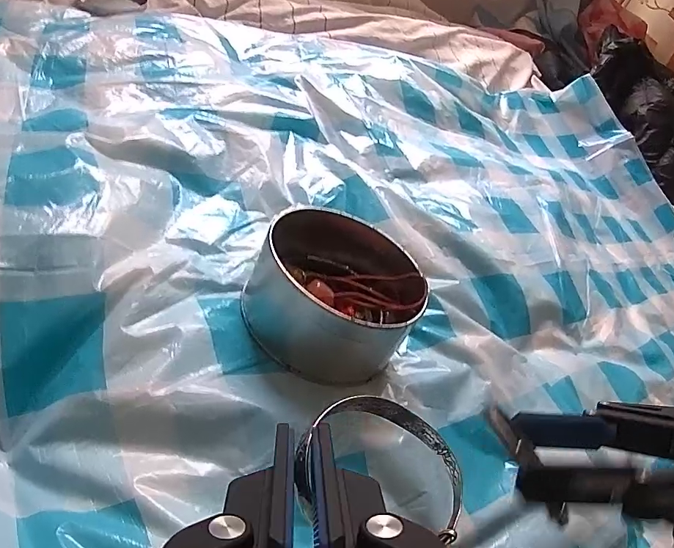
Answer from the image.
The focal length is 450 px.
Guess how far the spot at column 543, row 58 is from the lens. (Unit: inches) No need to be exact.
Around 41 in

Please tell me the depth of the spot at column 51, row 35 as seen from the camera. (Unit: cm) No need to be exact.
Around 37 cm

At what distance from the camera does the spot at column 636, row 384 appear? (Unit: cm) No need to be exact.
Around 36 cm

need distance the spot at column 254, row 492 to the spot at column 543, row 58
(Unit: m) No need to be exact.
Around 1.30 m

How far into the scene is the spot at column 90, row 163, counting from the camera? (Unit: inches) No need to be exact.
Around 10 in

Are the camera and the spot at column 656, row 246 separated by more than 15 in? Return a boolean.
True

